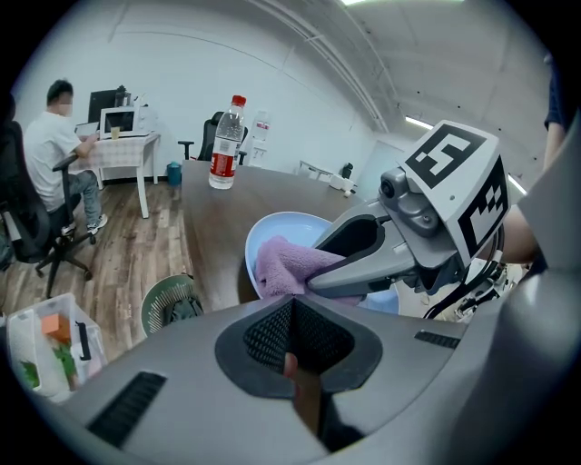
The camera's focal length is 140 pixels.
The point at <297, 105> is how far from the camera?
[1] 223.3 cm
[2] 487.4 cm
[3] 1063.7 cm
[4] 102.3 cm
1
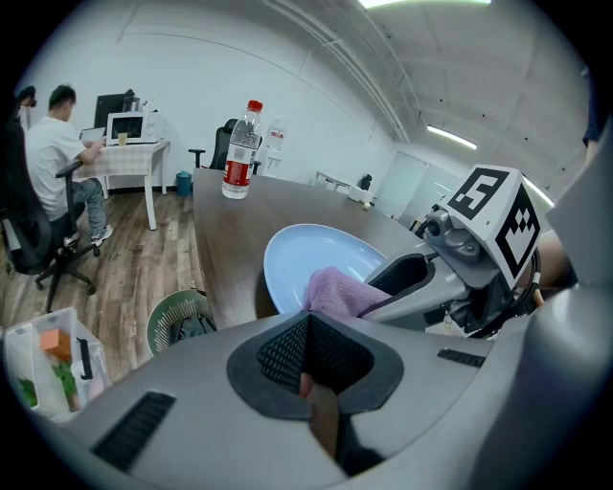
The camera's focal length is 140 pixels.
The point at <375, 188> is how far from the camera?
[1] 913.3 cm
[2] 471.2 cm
2
